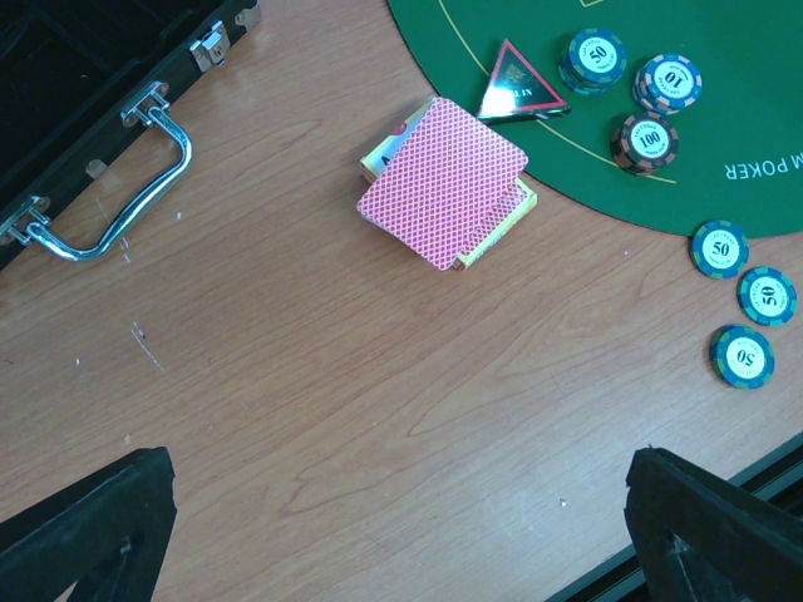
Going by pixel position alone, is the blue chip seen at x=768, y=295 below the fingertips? No.
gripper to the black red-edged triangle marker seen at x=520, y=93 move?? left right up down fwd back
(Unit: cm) Approximately 7.9 cm to the right, 6.2 cm up and 27.8 cm forward.
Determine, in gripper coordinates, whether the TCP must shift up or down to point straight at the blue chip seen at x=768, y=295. To aim directly at the blue chip seen at x=768, y=295, the end effector must shift, in its own frame, down.
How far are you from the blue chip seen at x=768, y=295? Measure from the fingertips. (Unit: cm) About 33.7 cm straight-line.
